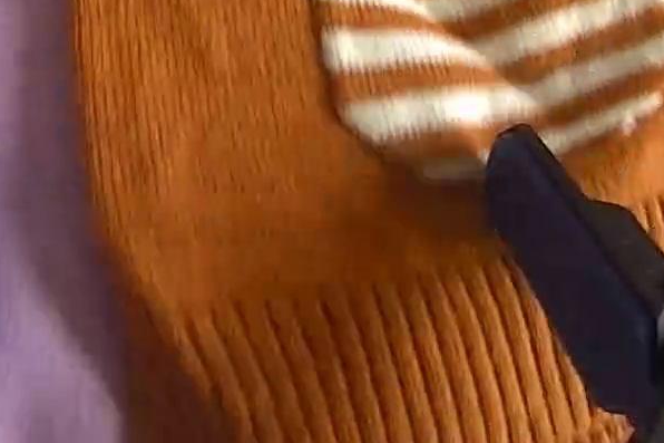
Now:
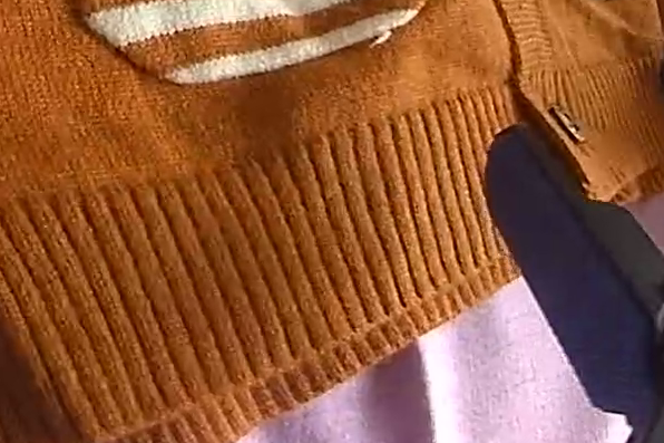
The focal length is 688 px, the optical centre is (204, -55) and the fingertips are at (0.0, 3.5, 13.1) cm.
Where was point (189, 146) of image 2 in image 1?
[434, 244]
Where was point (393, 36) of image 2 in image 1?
[638, 124]
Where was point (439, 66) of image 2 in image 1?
out of view
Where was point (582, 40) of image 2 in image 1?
out of view
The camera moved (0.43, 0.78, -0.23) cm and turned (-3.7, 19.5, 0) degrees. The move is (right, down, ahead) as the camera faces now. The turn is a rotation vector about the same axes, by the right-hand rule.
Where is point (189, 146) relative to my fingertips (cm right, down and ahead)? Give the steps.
Match in image 1: (434, 244)
Lens distortion: too large to triangulate
Depth: about 11.0 cm
Right of the camera = (x - centre x) * depth / focal length = (189 - 204) * 11.0 / 688 = -0.2 cm
Down from the camera = (y - centre y) * depth / focal length = (146 - (-55)) * 11.0 / 688 = 3.2 cm
Offset = (right, down, depth) - fingertips = (-0.2, 3.2, 11.0) - (0.0, 3.5, 13.1) = (-0.2, -0.3, -2.1) cm
Is that point where the fingertips would close? yes
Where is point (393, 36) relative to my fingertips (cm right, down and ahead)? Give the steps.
Match in image 1: (638, 124)
Lens distortion: too large to triangulate
Depth: about 14.1 cm
Right of the camera = (x - centre x) * depth / focal length = (393 - 204) * 14.1 / 688 = 3.9 cm
Down from the camera = (y - centre y) * depth / focal length = (36 - (-55)) * 14.1 / 688 = 1.9 cm
Offset = (right, down, depth) - fingertips = (3.9, 1.9, 14.1) - (0.0, 3.5, 13.1) = (3.9, -1.6, 1.0) cm
Is that point where the fingertips would close? maybe
